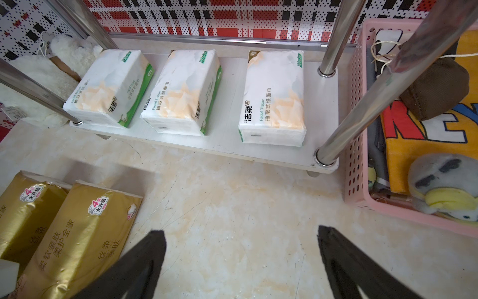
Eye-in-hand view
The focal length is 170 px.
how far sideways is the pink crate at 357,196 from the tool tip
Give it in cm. Right: 16.3 cm.
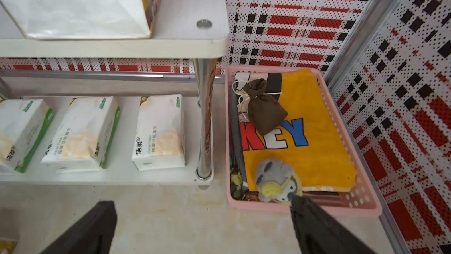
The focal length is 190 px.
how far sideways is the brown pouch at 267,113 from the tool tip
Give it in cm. Right: 13.7 cm.
